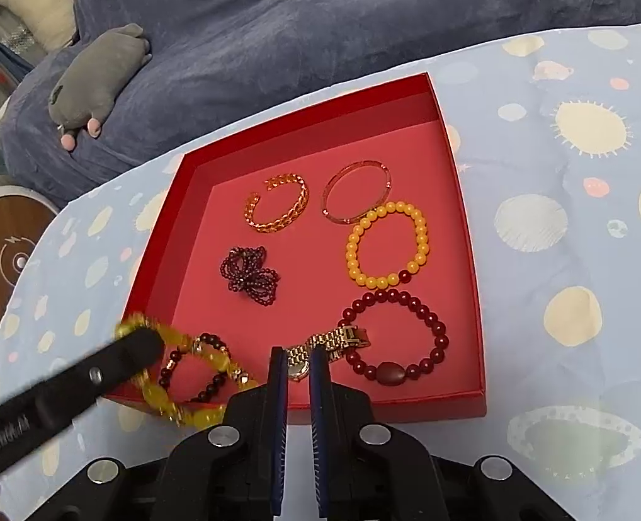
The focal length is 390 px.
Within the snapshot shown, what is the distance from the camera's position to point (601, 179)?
20.9 cm

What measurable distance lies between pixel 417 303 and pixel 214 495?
17.7cm

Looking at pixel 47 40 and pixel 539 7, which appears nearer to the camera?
pixel 539 7

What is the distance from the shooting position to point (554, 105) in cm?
25.8

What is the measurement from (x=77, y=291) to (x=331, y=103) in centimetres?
37.3

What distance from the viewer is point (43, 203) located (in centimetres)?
105.3

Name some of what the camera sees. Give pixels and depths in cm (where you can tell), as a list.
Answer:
- gold watch [335, 341]: 22.1 cm
- yellow bracelet [197, 417]

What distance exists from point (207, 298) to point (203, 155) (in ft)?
0.471

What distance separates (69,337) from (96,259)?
4.33 inches

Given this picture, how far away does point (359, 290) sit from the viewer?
0.248 meters

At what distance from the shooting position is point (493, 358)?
0.187 metres

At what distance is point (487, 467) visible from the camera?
64 millimetres

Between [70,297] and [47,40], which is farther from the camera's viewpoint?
[47,40]

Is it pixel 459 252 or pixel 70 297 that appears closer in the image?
pixel 459 252

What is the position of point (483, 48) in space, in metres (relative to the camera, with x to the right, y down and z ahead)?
(0.174, -0.221, 0.340)

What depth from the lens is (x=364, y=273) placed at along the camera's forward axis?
0.831ft

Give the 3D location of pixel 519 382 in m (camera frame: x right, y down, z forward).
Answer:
(0.102, 0.061, 0.173)

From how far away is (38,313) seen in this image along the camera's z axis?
0.441m
